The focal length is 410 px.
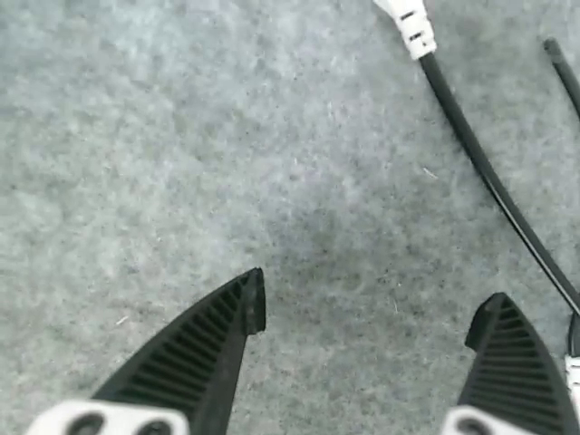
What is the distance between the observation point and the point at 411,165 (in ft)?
0.50

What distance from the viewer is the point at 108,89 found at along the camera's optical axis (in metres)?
0.14

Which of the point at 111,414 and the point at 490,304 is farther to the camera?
the point at 490,304

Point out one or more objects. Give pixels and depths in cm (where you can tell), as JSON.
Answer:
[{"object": "loose plug", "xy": [410, 21], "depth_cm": 14.1}, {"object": "black cord", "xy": [489, 172]}]

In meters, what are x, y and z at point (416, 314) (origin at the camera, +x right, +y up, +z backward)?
(0.050, -0.039, -0.156)

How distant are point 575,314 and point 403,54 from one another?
0.12 metres

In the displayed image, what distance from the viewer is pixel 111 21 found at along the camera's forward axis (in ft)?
0.44

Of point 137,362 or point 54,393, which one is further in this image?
point 54,393

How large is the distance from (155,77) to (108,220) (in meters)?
0.05

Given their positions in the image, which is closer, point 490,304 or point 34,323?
point 490,304

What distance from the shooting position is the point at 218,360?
0.09 meters

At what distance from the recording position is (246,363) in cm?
14.9

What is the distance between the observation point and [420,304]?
0.513 ft

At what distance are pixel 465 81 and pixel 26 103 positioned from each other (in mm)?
152

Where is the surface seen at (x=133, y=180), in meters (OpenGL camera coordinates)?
(-0.051, 0.011, -0.139)

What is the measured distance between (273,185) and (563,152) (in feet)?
0.37

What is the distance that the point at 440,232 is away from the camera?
0.15 metres

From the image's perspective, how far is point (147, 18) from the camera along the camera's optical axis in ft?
0.45
